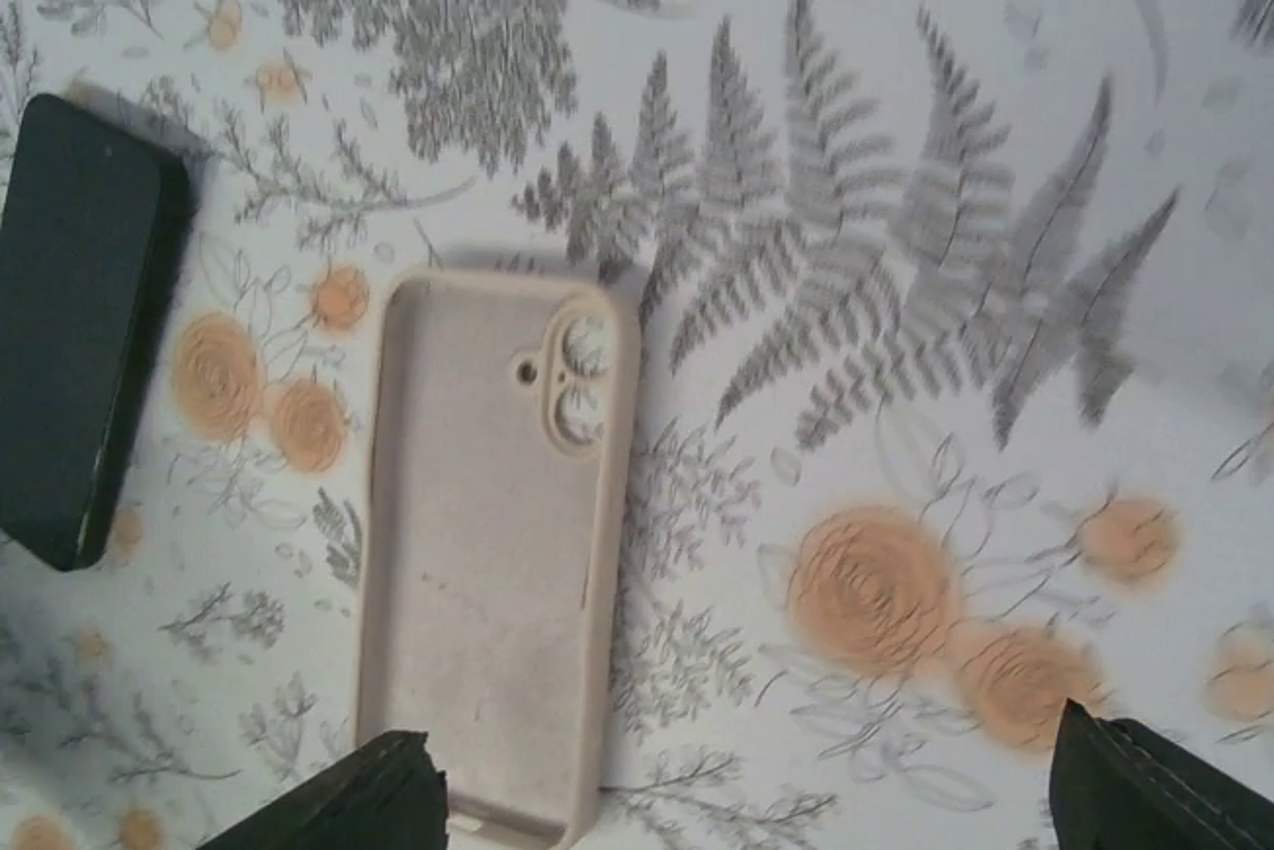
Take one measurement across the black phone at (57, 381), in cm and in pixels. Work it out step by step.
Physical size ~ 14.5 cm
Edges: (22, 543), (115, 125)
Size in the image = sqrt((115 - 22)**2 + (543 - 125)**2) = 428 px
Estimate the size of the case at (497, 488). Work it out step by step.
Physical size ~ 15.5 cm
Edges: (466, 828), (517, 276)
Size in the image = sqrt((517 - 466)**2 + (828 - 276)**2) = 554 px
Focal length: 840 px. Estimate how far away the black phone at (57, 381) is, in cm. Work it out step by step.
Depth = focal length * physical size / size in the image = 840 * 14.5 / 428 = 28.5 cm
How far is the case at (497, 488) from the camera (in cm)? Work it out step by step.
Depth = focal length * physical size / size in the image = 840 * 15.5 / 554 = 23.5 cm
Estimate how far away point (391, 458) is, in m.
0.241
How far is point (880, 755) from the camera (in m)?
0.199
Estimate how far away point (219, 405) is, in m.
0.262
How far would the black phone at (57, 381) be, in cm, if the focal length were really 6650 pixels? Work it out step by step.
Depth = focal length * physical size / size in the image = 6650 * 14.5 / 428 = 225.3 cm
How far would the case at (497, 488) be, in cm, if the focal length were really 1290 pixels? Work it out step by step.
Depth = focal length * physical size / size in the image = 1290 * 15.5 / 554 = 36.1 cm
